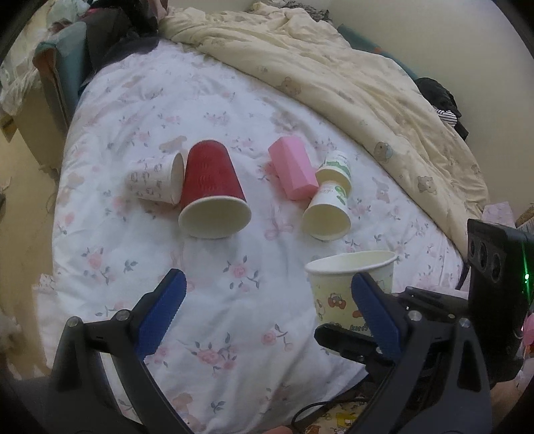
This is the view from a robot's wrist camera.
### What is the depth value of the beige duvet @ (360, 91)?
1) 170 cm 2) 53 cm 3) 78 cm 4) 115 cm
2)

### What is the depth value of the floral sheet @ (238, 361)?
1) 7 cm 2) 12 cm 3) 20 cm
3)

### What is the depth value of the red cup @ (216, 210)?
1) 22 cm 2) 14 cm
1)

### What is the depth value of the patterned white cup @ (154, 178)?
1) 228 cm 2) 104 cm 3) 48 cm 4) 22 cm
4)

